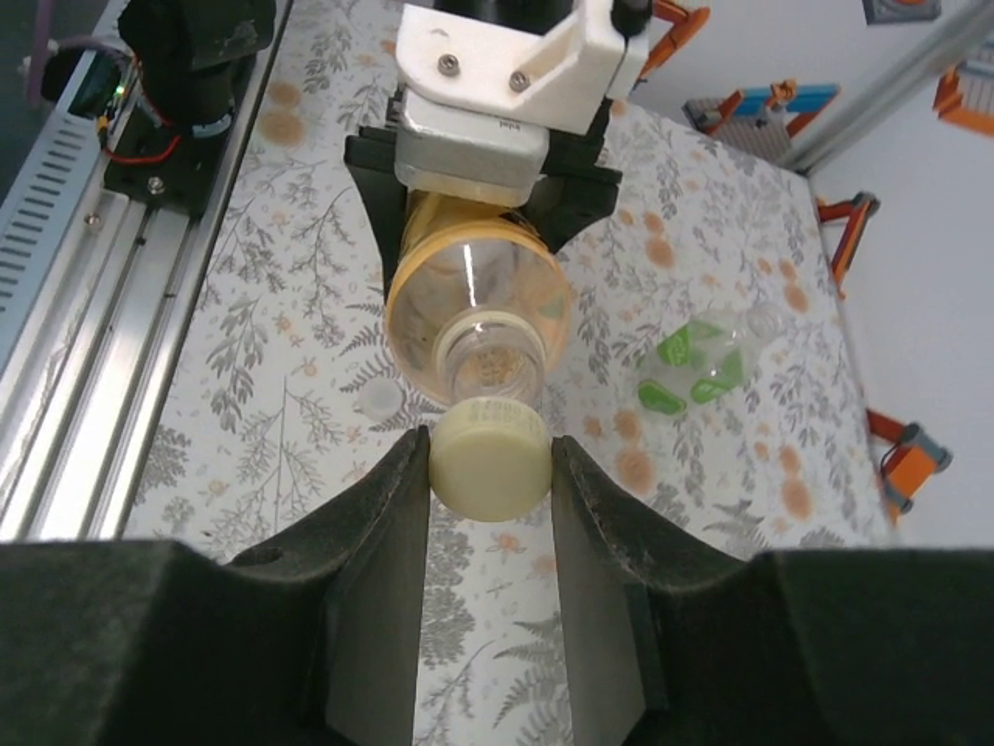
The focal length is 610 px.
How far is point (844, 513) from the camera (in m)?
0.634
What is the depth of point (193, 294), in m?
0.450
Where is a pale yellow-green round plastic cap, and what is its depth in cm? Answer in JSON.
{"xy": [488, 460], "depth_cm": 14.0}
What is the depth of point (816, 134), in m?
0.879
